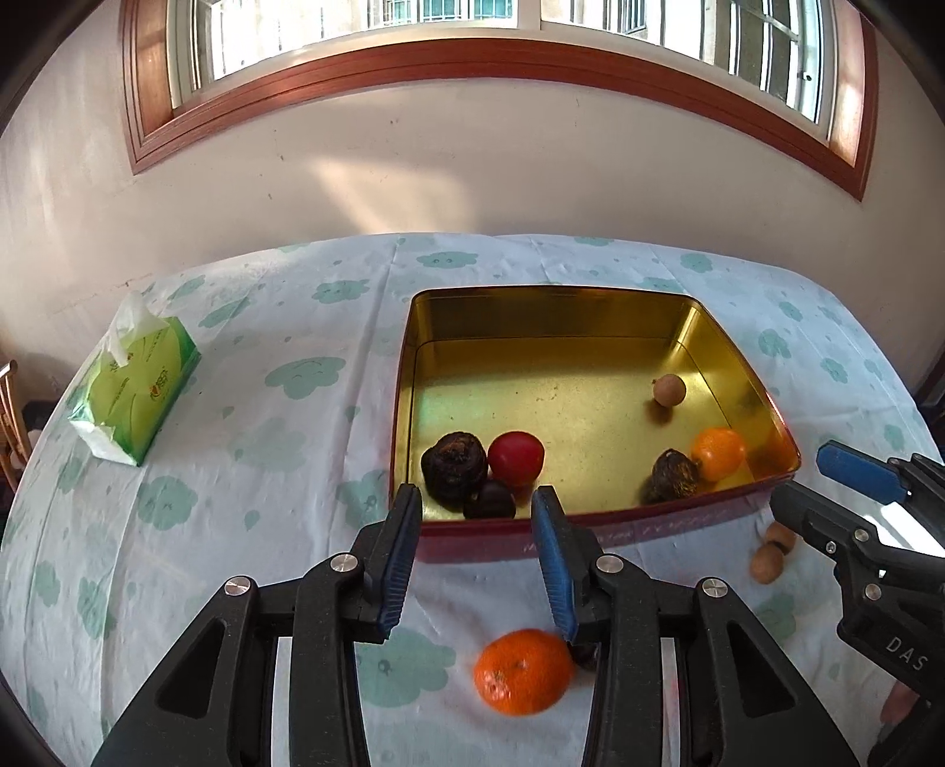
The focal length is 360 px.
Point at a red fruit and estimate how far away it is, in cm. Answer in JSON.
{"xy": [517, 454], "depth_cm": 18.9}
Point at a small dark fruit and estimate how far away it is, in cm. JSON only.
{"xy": [674, 478], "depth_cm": 17.9}
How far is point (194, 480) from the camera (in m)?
0.198
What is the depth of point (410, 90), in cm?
37.5
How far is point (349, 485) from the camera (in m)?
0.203
